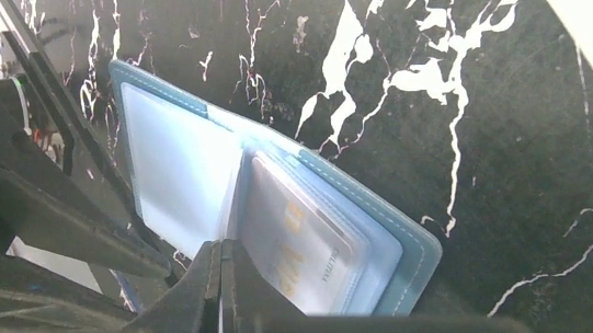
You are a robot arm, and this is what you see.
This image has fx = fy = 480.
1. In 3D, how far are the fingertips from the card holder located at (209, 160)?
3 in.
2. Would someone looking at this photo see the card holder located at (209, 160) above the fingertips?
Yes.
